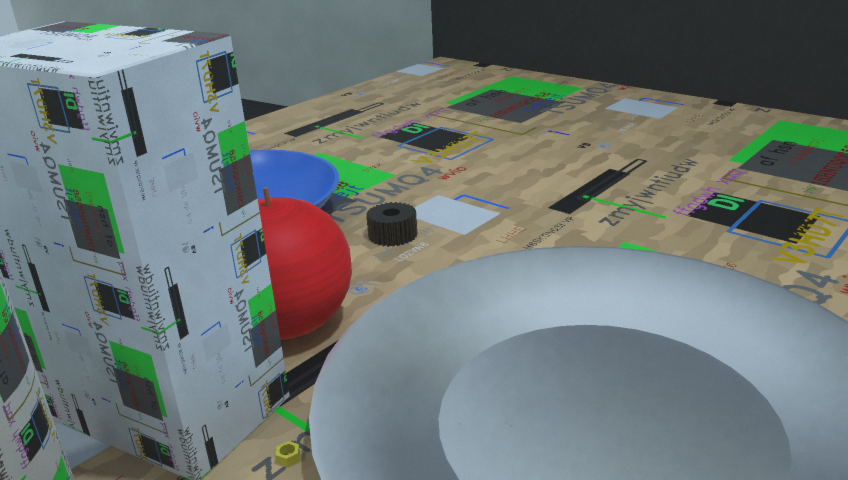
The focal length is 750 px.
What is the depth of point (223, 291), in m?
0.311
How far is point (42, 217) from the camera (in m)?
0.289
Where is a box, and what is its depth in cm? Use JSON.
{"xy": [137, 239], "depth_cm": 26.6}
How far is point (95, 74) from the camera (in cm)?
24.0
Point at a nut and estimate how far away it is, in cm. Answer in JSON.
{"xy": [285, 450], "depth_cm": 33.2}
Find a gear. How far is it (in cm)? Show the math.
Pixel: (392, 224)
Edges: (367, 226), (416, 222)
Size in the image = sqrt((416 - 367)^2 + (226 - 222)^2) = 49 px
Actual size: about 3.3 cm
Distance from the camera = focal length * actual size / size in the image = 750 * 3.3 / 49 = 50.5 cm
